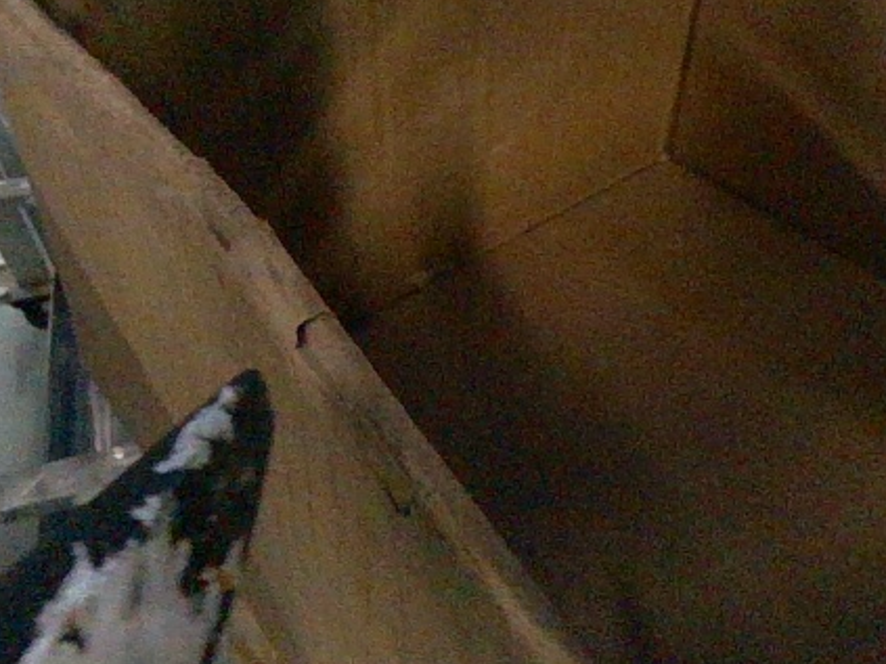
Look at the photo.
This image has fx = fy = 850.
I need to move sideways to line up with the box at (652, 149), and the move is 5.4 centimeters right.
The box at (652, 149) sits 46.9 centimeters from the camera.
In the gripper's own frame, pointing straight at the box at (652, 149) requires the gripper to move down.
